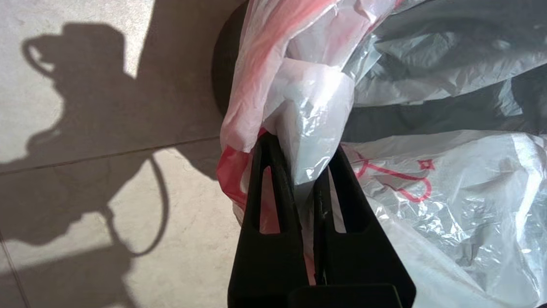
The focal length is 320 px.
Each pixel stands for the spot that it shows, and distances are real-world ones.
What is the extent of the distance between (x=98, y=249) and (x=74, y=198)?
7.6cm

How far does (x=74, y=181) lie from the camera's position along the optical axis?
367mm

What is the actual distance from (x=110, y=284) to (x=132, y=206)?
111 millimetres

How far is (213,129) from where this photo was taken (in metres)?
0.412

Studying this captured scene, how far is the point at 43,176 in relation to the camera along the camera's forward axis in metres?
0.353

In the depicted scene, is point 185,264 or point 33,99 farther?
point 185,264

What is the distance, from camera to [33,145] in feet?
1.120

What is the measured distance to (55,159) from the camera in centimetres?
35.3

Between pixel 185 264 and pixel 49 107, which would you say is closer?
pixel 49 107

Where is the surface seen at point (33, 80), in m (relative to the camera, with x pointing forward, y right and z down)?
(0.325, -0.253, -0.077)

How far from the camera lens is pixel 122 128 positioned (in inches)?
14.59

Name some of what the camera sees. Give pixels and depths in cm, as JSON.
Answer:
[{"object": "bin", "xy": [225, 69], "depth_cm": 38.8}]

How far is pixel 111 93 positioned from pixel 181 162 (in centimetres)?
11.6

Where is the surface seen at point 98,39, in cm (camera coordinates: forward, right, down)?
(33.5, -18.9, -12.3)

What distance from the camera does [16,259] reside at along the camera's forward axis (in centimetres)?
36.8
